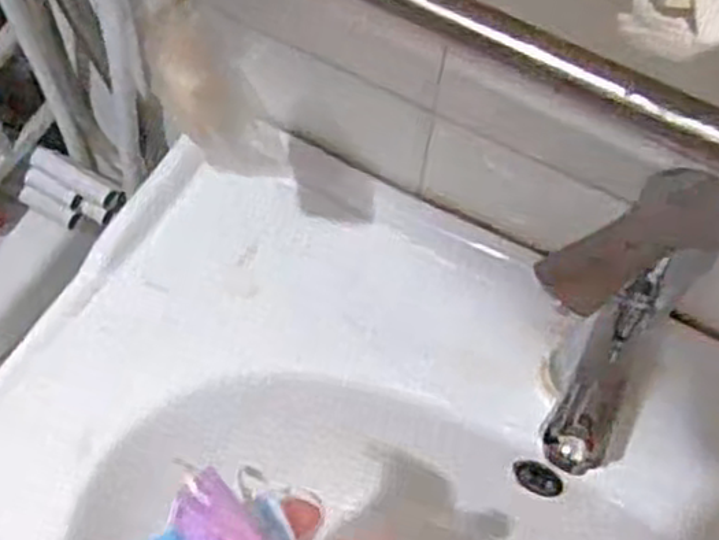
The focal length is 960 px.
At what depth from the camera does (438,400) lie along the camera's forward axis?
63.6 cm

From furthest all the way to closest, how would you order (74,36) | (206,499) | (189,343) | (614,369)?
(74,36) → (189,343) → (614,369) → (206,499)

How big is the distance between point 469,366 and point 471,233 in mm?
87

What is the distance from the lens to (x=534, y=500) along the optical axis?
64.4 cm

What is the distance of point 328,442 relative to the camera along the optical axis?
0.627 metres

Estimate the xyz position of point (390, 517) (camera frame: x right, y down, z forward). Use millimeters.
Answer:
(21, 162, 645)

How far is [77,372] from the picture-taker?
585 millimetres

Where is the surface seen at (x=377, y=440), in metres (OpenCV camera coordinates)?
(0.011, 0.111, 0.635)

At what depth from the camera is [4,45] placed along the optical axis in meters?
0.725

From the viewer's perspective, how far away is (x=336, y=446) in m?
0.629

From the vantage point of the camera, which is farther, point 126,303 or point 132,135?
point 132,135

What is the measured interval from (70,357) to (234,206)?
14.0cm

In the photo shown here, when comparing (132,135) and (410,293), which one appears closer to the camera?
(410,293)

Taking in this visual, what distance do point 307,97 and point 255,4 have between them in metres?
0.068

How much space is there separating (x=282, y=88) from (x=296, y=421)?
21.4cm

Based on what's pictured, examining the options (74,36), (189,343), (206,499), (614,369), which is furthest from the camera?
(74,36)

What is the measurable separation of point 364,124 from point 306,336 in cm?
14.1

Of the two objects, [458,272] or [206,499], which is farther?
[458,272]

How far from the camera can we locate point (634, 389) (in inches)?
23.11

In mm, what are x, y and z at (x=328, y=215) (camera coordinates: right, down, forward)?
(-21, -36, 639)

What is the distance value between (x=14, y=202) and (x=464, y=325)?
459mm

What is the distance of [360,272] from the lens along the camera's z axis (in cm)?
63.2

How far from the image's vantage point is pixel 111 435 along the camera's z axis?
571mm
